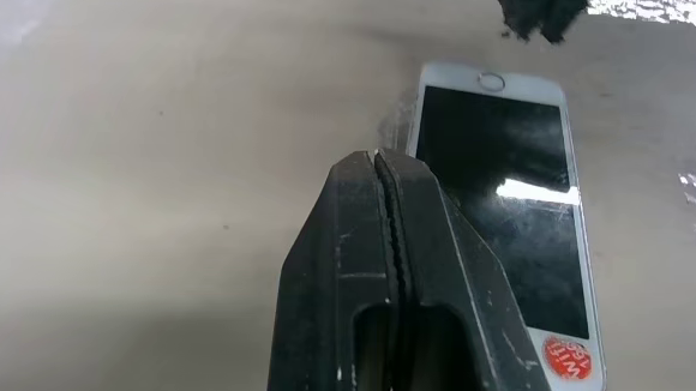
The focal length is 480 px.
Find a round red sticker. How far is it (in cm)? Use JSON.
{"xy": [567, 358], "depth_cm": 11.8}
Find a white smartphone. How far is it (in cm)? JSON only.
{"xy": [490, 131], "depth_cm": 17.1}
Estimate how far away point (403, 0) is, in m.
0.240
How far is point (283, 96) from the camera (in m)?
0.195
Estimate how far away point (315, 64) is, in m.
0.209
